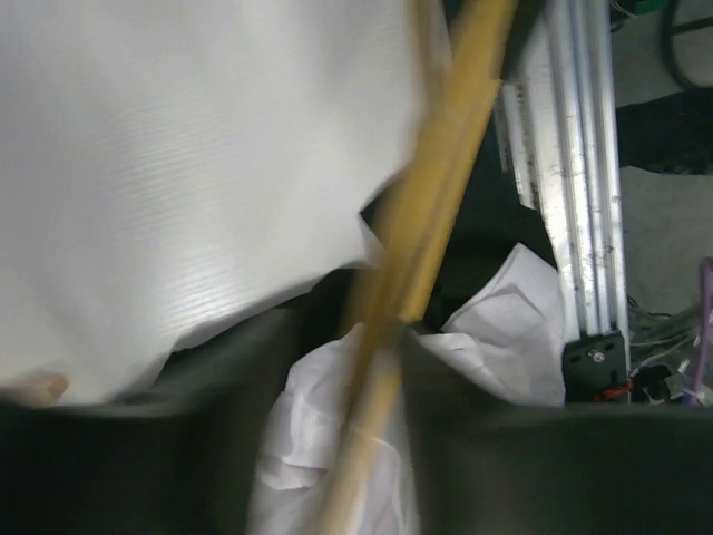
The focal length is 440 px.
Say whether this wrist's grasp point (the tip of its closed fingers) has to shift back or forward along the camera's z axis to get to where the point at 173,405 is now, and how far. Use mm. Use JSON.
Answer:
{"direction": "back", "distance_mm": 76}

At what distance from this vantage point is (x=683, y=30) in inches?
44.37

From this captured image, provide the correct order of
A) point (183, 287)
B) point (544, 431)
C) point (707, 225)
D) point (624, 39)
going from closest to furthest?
1. point (544, 431)
2. point (183, 287)
3. point (624, 39)
4. point (707, 225)

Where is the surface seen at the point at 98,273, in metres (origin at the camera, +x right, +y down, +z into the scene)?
(-0.190, 0.002, 0.320)

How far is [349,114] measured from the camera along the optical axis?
316 millimetres

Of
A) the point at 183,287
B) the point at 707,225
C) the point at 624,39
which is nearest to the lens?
the point at 183,287

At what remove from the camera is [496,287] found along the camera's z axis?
0.34 meters

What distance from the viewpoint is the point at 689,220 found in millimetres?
1316

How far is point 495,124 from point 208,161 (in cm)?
22.0

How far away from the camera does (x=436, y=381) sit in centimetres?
8.7

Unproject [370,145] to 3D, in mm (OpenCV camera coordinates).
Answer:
(11, -93, 325)

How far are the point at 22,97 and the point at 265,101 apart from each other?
6.09 inches

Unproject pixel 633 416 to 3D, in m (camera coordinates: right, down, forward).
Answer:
(0.022, 0.011, 0.033)

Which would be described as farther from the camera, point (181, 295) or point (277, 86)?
point (181, 295)

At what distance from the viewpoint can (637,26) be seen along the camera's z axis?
1.10 meters

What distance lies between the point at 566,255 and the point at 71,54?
0.40m

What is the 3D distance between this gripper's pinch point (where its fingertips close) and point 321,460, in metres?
0.20

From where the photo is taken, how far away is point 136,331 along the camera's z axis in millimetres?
338

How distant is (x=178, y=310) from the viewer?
1.110ft

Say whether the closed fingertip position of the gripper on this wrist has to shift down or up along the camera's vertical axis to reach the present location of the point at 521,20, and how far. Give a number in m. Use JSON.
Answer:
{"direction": "up", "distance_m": 0.074}

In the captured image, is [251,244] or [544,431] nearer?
[544,431]

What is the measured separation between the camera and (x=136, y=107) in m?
0.29

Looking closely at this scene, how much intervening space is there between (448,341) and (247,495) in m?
0.25

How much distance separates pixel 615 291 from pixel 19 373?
50.7 centimetres

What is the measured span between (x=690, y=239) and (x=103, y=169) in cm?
159.3

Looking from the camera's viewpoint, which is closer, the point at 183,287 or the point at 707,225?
the point at 183,287

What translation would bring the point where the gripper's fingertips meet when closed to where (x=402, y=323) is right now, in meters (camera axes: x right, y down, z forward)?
(0.013, -0.003, -0.021)
